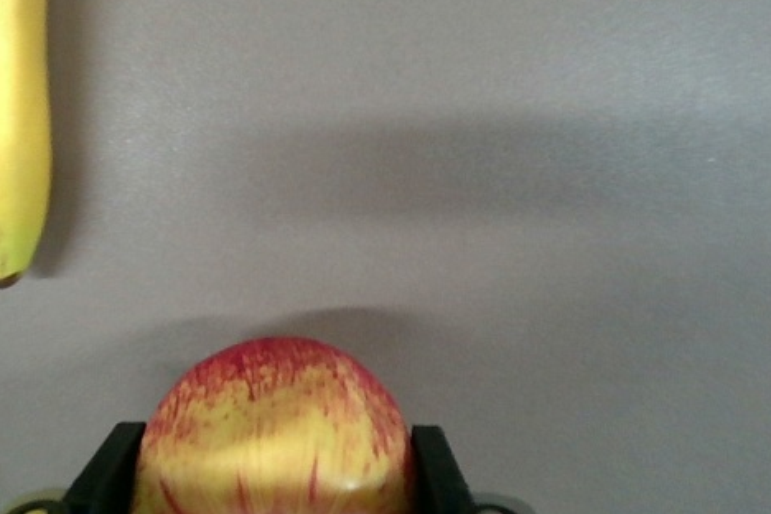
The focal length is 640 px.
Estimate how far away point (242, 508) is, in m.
0.119
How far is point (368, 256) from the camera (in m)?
0.201
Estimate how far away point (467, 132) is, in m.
0.196
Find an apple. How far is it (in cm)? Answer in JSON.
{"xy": [274, 506], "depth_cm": 11.9}
